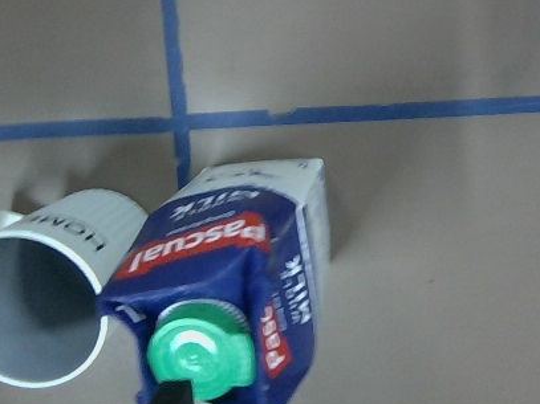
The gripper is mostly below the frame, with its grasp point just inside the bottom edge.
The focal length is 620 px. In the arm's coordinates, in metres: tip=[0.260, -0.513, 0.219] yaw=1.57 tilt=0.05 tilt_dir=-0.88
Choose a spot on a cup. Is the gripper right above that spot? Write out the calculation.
Cup: pixel (17, 278)
Going straight down, the gripper lands at: (365, 208)
Error right in the image ~ -0.200 m
Error up in the image ~ -0.029 m
Image right, in the arm's axes = (cos(yaw), sin(yaw)) = (cos(1.57), sin(1.57)) = (0.001, 1.000)
Image up, in the arm's axes = (-sin(yaw), cos(yaw)) = (-1.000, 0.001)
Move = error right * image right + error up * image up = -0.200 * (0.001, 1.000) + (-0.029) * (-1.000, 0.001) = (0.029, -0.200) m
New position = tip + move = (0.260, -0.513) + (0.029, -0.200) = (0.289, -0.713) m
Length of the move = sqrt(0.029**2 + (-0.200)**2) = 0.202 m
Lined up (within 0.02 m)? 0.202 >= 0.02, so no
